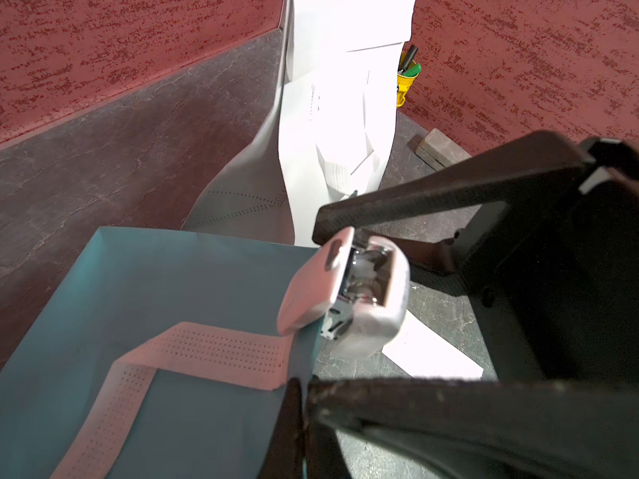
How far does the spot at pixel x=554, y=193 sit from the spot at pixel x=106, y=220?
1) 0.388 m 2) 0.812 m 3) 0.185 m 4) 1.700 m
1

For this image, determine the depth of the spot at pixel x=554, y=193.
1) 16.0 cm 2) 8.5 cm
2

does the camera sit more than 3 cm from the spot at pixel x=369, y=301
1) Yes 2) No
1

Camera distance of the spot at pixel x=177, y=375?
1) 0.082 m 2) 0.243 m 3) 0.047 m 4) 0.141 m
4

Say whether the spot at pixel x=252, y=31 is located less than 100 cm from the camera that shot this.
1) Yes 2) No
1

